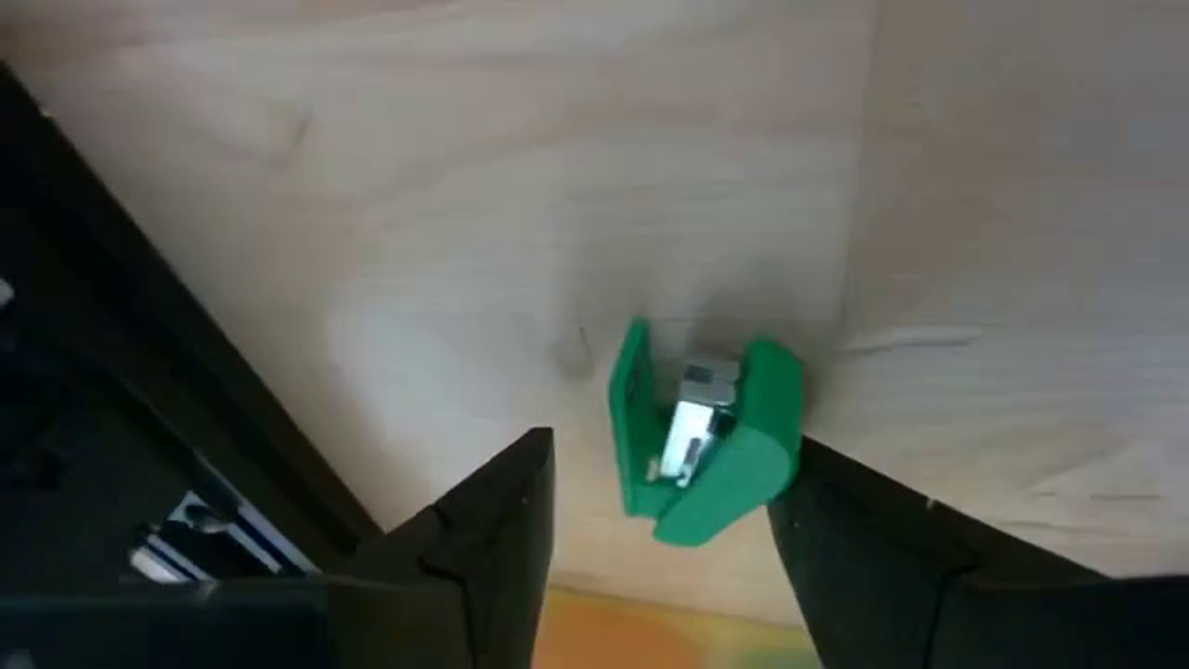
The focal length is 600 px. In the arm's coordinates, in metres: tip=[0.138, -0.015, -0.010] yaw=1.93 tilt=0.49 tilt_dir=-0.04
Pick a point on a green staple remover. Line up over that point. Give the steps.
Green staple remover: pixel (703, 437)
Going straight down, the gripper lands at: (655, 446)
Error right in the picture ~ 0.008 m
Error up in the picture ~ 0.017 m
Picture right, in the arm's axes = (cos(yaw), sin(yaw)) = (cos(1.93), sin(1.93)) = (-0.352, 0.936)
Picture up, in the arm's axes = (-sin(yaw), cos(yaw)) = (-0.936, -0.352)
Move = error right * picture right + error up * picture up = 0.008 * (-0.352, 0.936) + 0.017 * (-0.936, -0.352) = (-0.019, 0.002) m
Target = tip + move = (0.138, -0.015) + (-0.019, 0.002) = (0.119, -0.013) m
Length of the move = sqrt((-0.019)**2 + 0.002**2) = 0.019 m
Lined up already (within 0.02 m)? 0.019 < 0.02, so yes
